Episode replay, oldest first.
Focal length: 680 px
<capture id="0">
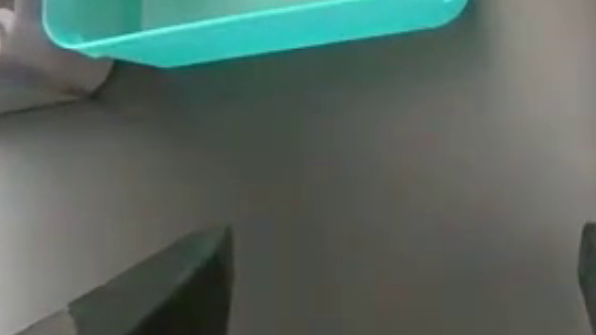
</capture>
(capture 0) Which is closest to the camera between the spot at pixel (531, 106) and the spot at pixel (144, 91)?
The spot at pixel (531, 106)
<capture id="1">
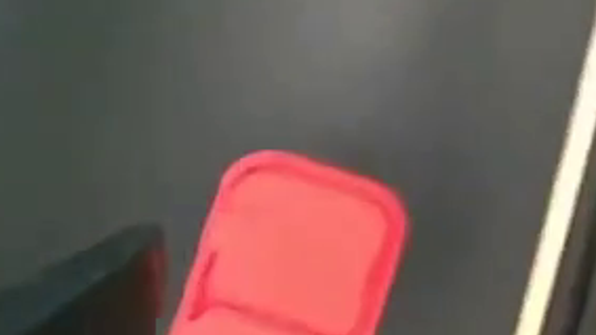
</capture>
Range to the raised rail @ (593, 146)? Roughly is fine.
~0.25 metres
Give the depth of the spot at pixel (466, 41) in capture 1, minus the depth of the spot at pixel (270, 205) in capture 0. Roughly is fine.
-0.08 metres
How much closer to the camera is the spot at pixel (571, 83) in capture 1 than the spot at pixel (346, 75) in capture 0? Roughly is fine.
0.07 metres
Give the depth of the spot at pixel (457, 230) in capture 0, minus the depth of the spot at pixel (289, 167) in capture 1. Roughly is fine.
0.12 metres
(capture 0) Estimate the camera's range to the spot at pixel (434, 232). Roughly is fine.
~0.30 metres
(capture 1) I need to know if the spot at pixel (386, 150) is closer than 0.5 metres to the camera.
Yes
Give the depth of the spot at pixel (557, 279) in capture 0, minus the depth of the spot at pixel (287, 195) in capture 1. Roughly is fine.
0.11 metres
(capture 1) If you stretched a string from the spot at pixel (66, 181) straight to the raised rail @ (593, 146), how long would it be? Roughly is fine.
~0.20 metres
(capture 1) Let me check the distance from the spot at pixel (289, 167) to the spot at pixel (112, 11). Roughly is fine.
~0.12 metres
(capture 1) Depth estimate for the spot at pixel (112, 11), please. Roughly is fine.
~0.26 metres
